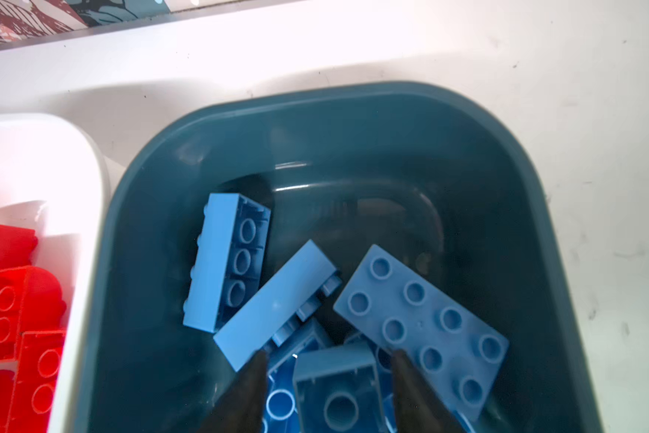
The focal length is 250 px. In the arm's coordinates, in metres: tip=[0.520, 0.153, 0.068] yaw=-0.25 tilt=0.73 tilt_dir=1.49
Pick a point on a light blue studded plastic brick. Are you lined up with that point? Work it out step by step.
Light blue studded plastic brick: at (391, 303)
Where the gripper would land if lowered vertically: (327, 361)
Offset right in the picture ≈ 0.026 m
Offset up in the picture ≈ 0.018 m
Picture right, in the arm's axes = (cos(yaw), sin(yaw)) = (cos(-0.25), sin(-0.25)) = (0.969, -0.247)
Picture up, in the arm's axes = (-sin(yaw), cos(yaw)) = (0.247, 0.969)
Move = offset right × picture right + offset up × picture up = 0.026 × (0.969, -0.247) + 0.018 × (0.247, 0.969) = (0.030, 0.011) m
New position = tip + move = (0.520, 0.153) + (0.030, 0.011) = (0.550, 0.164) m
Length of the move = √(0.030² + 0.011²) = 0.032 m
Lined up (within 0.02 m)? 0.032 ≥ 0.02, so no
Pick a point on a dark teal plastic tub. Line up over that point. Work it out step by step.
Dark teal plastic tub: at (388, 164)
Where the gripper would land if lowered vertically: (327, 361)
Offset right in the picture ≈ 0.031 m
Offset up in the picture ≈ 0.086 m
Picture right, in the arm's axes = (cos(yaw), sin(yaw)) = (cos(-0.25), sin(-0.25)) = (0.969, -0.247)
Picture up, in the arm's axes = (-sin(yaw), cos(yaw)) = (0.247, 0.969)
Move = offset right × picture right + offset up × picture up = 0.031 × (0.969, -0.247) + 0.086 × (0.247, 0.969) = (0.051, 0.076) m
New position = tip + move = (0.520, 0.153) + (0.051, 0.076) = (0.571, 0.229) m
Length of the move = √(0.051² + 0.076²) = 0.092 m
Lined up before moving (within 0.02 m)? 0.092 ≥ 0.02, so no
